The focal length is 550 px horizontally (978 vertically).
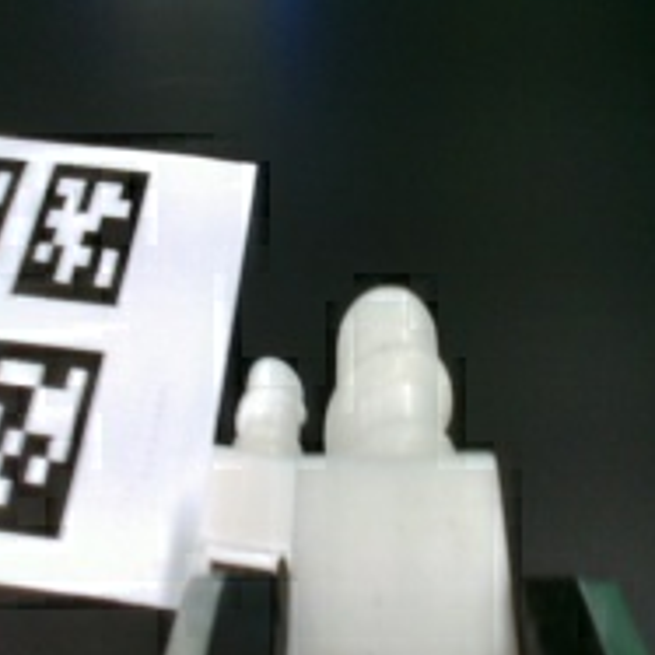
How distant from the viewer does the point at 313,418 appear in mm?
221

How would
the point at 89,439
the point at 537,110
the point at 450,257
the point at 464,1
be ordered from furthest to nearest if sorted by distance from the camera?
the point at 464,1 > the point at 537,110 > the point at 450,257 > the point at 89,439

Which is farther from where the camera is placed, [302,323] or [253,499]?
[302,323]

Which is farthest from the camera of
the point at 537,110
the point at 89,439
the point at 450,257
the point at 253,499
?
the point at 537,110

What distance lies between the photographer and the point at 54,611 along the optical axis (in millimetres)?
196

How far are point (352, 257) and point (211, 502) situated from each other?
10.4 centimetres

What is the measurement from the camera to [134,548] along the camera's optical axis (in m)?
0.20

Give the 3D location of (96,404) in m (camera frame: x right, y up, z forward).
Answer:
(-0.092, -0.017, 0.227)

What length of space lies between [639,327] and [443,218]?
8.9 centimetres

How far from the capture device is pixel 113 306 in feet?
0.80

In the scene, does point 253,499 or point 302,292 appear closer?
point 253,499

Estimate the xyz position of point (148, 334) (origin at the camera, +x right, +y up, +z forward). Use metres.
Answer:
(-0.075, -0.002, 0.239)

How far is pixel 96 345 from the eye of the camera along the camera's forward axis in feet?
0.78

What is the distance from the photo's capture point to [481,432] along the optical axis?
216 millimetres

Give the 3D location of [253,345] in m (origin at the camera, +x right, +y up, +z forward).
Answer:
(-0.031, -0.004, 0.236)

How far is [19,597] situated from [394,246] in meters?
0.17

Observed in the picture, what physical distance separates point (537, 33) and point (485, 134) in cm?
6.5

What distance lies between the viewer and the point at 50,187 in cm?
27.4

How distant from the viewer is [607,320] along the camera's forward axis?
235mm

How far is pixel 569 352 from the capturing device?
0.23 meters

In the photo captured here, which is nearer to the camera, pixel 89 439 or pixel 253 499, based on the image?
pixel 253 499

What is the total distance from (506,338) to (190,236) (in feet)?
0.47

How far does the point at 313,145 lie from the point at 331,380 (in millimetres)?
84
